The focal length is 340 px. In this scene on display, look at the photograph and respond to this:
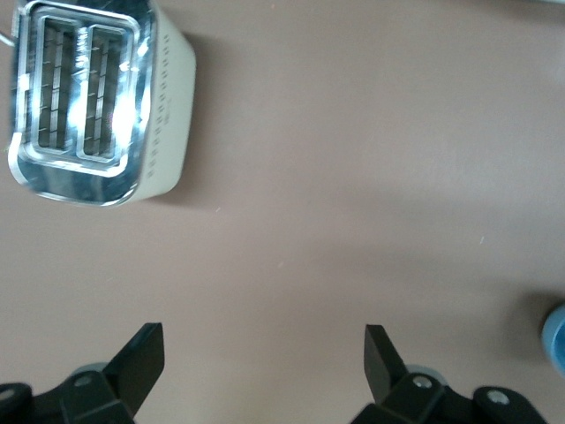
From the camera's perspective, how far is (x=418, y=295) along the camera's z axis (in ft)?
1.930

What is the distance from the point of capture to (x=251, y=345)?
1.986ft

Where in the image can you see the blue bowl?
[556, 341]

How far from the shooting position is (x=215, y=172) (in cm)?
56.0

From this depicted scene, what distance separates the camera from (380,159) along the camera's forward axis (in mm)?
554

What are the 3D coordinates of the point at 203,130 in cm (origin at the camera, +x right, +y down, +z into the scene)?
(-13.1, -13.7, 54.9)

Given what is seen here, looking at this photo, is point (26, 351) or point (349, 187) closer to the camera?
point (349, 187)

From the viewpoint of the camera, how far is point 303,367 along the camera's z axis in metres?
0.611

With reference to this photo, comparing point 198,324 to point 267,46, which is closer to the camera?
point 267,46

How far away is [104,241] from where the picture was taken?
22.83 inches

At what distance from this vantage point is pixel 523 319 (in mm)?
594

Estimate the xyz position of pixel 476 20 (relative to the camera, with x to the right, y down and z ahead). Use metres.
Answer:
(0.294, -0.300, 0.522)

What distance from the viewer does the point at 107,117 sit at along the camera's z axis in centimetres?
41.1

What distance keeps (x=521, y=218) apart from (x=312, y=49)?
0.440 meters

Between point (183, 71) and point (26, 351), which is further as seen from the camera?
point (26, 351)

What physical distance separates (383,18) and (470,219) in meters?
0.352

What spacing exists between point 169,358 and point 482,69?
2.340 ft

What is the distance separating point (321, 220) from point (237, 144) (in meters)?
0.185
